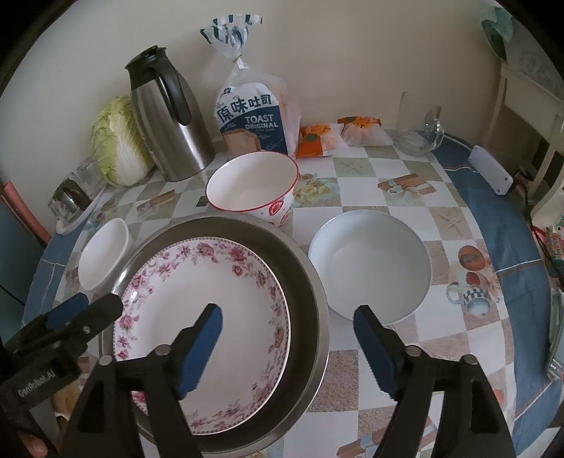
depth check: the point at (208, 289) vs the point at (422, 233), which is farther the point at (422, 233)
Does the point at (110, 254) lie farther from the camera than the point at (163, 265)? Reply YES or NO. YES
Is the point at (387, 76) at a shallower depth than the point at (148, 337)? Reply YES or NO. NO
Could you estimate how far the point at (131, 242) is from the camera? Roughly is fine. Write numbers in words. twenty-three centimetres
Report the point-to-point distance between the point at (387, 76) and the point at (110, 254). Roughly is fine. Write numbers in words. sixty-three centimetres
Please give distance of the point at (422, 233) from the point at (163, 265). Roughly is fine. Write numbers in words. thirty-one centimetres
